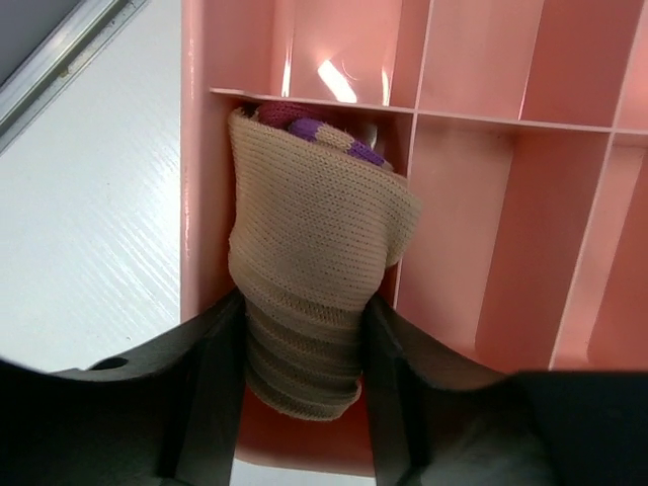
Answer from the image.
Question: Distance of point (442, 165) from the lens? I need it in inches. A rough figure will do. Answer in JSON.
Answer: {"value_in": 7}

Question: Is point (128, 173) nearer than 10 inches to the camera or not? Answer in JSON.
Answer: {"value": true}

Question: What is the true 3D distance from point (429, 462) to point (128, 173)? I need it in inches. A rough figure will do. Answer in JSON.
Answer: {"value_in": 7}

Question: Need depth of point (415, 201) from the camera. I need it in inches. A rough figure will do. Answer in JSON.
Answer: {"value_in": 5}

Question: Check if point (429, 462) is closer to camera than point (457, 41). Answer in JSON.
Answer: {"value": true}

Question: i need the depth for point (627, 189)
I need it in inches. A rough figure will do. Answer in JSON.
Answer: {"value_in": 7}

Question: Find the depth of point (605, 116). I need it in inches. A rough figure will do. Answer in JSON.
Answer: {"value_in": 5}

